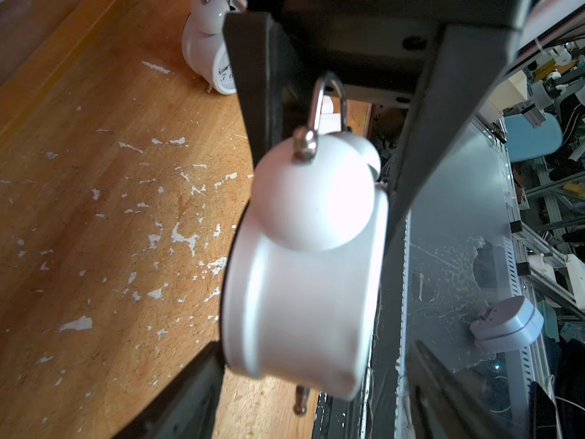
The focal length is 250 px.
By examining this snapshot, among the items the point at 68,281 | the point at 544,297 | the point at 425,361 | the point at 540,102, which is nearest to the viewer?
the point at 425,361

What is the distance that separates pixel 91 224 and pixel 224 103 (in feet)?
0.63

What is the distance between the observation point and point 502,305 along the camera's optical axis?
39.9cm

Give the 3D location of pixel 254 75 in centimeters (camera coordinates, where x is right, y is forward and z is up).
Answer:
(-1.3, 8.8, 4.8)

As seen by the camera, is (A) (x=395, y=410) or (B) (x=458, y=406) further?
(A) (x=395, y=410)

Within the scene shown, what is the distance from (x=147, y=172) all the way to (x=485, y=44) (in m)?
0.28

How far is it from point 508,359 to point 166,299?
1.932ft

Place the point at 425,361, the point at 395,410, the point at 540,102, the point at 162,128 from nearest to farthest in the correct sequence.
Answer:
1. the point at 425,361
2. the point at 162,128
3. the point at 395,410
4. the point at 540,102

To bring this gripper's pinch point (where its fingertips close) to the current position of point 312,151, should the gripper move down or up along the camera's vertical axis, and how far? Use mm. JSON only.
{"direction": "up", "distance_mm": 65}

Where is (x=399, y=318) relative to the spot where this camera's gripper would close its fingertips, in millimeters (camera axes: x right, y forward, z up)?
(150, 255, -87)

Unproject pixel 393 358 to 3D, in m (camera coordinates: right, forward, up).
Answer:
(0.138, 0.327, -0.176)

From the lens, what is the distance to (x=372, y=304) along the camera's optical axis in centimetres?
6.8

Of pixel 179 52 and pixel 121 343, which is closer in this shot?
pixel 121 343

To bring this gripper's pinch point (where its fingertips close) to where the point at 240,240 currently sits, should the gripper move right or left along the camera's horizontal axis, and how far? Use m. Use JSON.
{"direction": "left", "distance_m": 0.024}

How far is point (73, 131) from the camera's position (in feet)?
0.79

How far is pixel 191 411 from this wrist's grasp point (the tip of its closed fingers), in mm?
45

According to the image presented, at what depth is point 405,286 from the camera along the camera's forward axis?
0.38m

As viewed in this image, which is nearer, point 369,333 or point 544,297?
point 369,333

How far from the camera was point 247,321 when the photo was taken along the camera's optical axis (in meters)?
0.07

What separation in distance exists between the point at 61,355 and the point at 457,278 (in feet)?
1.76

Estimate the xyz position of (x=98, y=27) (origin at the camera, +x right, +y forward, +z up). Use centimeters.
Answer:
(-19.3, 25.9, 18.0)

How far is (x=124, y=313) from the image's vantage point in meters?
0.22

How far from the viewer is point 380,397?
302 millimetres

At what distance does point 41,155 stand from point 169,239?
0.391 ft

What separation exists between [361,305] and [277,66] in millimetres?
79

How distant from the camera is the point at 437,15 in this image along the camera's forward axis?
6.2 centimetres

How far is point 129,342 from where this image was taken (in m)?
0.22
